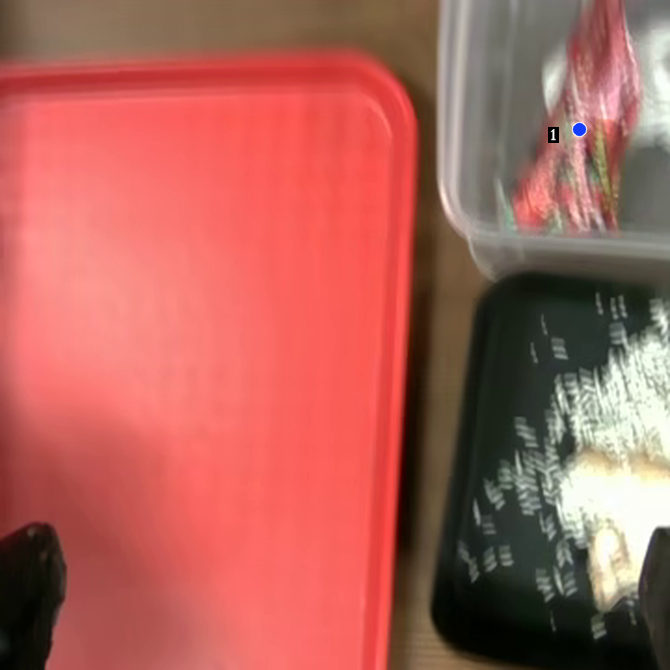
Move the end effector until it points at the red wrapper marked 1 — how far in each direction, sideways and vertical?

Go 10.1 cm right and 4.3 cm up.

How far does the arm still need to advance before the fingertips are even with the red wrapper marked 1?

21.2 cm along the approach axis.

